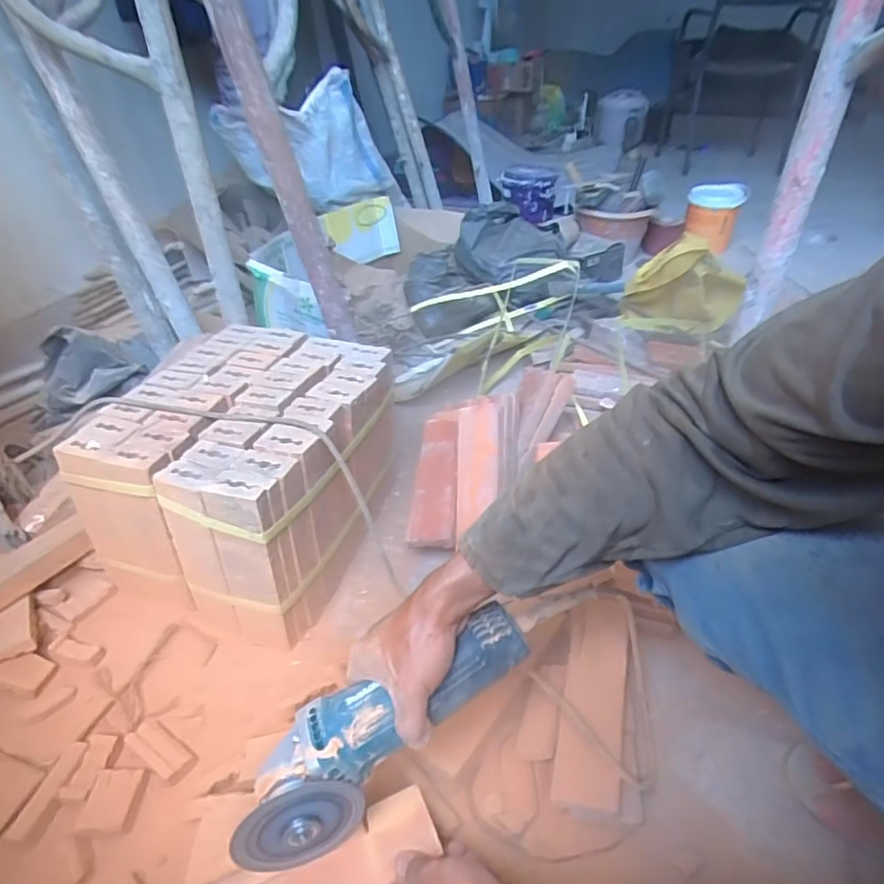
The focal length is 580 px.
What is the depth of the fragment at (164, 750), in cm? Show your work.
Edges: (137, 726), (183, 772)
Actual span ≈ 6.7 cm
Span in pixels = √((183 − 137)² + (772 − 726)²) = 65 px
Depth = focal length × actual span ÷ span in pixels = 580 × 6.7 ÷ 65 = 59.8 cm
